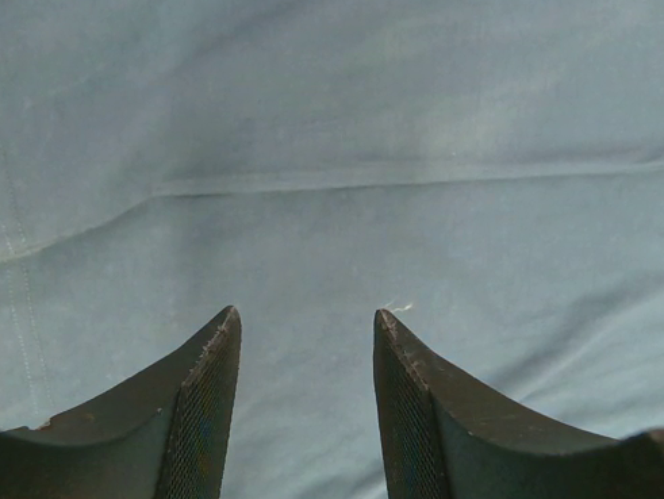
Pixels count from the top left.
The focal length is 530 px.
**Question:** Find the real distance, not the image one, between point 245,298 and point 43,357. [cm] Say it as you would aloud.
**Answer:** nine centimetres

**Question:** Depth of point 399,130 from the viewer in cm? Say it as you would aloud.
**Answer:** twenty-four centimetres

**Question:** Give the depth of point 73,245 relative to the camera. [cm] Say it as you would aloud.
**Answer:** twenty-one centimetres

**Question:** Point 43,357 is how far from the camera in cm? Say it as you would aloud.
**Answer:** twenty-two centimetres

